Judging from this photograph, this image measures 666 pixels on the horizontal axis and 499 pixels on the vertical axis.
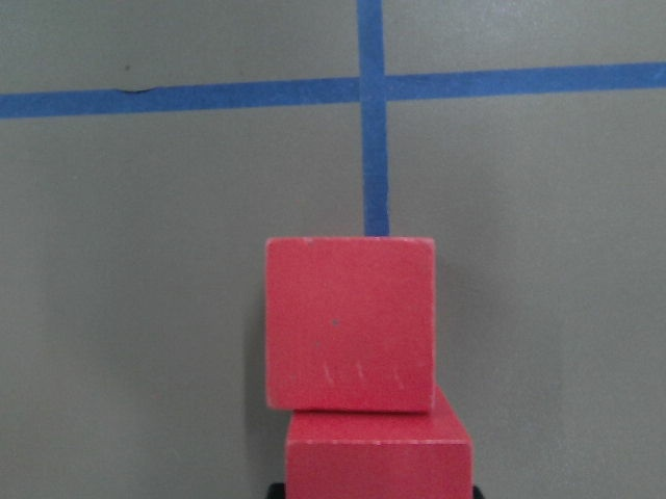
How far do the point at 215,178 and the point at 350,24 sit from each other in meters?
0.08

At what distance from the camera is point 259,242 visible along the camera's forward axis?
193mm

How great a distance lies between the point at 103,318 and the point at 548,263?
0.591 feet

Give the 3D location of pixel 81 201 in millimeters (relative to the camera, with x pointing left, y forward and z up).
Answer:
(104, 198, 19)

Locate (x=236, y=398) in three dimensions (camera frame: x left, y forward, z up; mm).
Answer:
(39, 193, -61)

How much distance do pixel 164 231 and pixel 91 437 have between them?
90mm

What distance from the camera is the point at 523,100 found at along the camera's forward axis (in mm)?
187

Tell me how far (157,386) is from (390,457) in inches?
4.42

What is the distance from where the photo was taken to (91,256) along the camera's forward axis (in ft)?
0.65

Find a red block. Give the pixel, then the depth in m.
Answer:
(377, 457), 0.124 m

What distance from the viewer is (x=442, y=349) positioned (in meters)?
0.19

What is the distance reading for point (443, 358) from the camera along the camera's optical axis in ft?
0.62

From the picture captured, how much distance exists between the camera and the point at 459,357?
7.42 inches

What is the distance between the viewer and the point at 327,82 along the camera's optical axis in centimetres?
19.2

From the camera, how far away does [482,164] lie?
0.19 m
